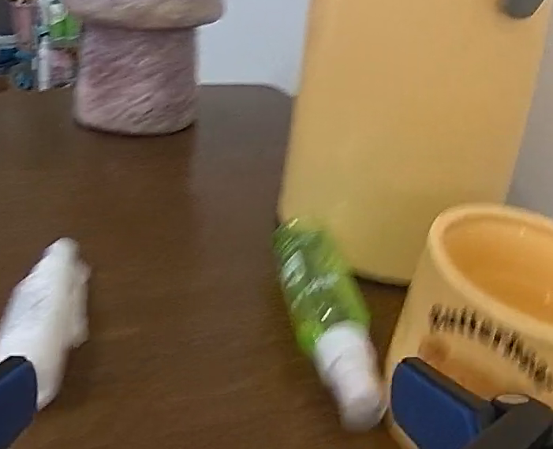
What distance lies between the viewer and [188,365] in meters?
0.247

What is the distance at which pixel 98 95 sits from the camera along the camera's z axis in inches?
18.14

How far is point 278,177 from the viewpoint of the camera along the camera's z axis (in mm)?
434

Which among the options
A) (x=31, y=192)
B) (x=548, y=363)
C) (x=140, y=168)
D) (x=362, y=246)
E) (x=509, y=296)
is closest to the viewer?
(x=548, y=363)

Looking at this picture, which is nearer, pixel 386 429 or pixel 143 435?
pixel 143 435

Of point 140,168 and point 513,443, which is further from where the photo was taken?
point 140,168

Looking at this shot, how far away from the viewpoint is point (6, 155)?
1.352 ft

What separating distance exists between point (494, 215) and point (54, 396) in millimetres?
200

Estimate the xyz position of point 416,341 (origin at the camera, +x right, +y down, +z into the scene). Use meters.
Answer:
(0.053, 0.043, 0.212)

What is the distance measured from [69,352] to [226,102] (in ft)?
1.267

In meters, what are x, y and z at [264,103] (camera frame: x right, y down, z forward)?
(-0.011, -0.124, 0.598)

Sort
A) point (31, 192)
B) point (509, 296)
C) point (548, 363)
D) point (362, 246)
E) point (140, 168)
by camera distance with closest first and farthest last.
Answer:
point (548, 363), point (509, 296), point (362, 246), point (31, 192), point (140, 168)

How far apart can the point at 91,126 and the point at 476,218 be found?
342 mm

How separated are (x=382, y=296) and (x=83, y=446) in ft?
0.587

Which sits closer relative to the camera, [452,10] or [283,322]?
[452,10]

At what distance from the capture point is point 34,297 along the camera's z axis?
0.231 meters

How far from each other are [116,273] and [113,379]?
80 millimetres

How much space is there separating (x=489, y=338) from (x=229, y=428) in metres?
0.104

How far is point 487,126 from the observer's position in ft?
0.938

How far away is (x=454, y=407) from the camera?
108 millimetres

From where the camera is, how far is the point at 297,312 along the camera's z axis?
0.268 meters

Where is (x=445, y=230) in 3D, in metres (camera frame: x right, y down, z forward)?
(0.066, 0.002, 0.225)

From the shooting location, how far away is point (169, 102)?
472 mm
